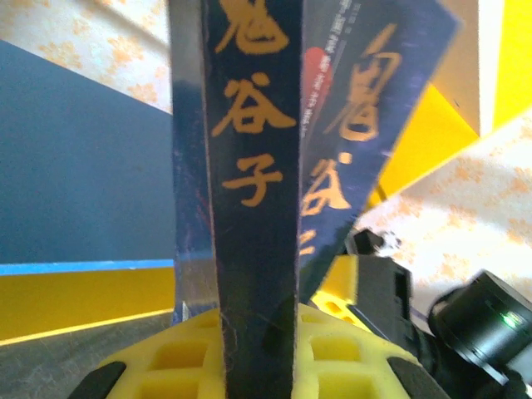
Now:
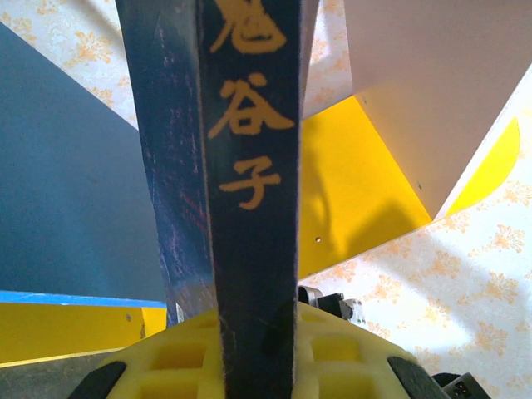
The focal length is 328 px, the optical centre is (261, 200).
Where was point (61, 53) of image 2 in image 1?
[102, 63]
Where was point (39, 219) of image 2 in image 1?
[99, 206]
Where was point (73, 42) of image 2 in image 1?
[108, 50]
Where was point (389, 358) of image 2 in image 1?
on the gripper
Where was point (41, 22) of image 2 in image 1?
[79, 41]
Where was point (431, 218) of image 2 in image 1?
[476, 134]
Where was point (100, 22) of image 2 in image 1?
[124, 24]
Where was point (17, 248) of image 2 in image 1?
[86, 231]
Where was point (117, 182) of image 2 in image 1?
[160, 165]
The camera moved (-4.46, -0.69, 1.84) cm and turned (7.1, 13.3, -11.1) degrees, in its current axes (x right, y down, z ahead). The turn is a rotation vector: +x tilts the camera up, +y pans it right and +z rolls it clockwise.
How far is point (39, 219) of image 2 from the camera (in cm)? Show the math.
Match in image 1: (99, 206)
Lens distortion: small
Corrected for the turn = (99, 206) rotated by (-7.1, -13.3, 11.1) degrees = (-13, 206)
Parallax in x = -13 - 39 = -52 px
Pixels from centre = -13 - 261 = -274 px
Depth = (focal length * move right - pixels from centre * move ahead) / parallax = (328 * (-4.46) - (-274) * 1.84) / (-52) = (-1462.88 - (-504.16)) / (-52) = -958.72 / (-52) = 18.4 cm
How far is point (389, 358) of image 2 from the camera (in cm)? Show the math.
Match in image 1: it moves with the camera, so can't triangulate
Depth ≈ 6.3 cm
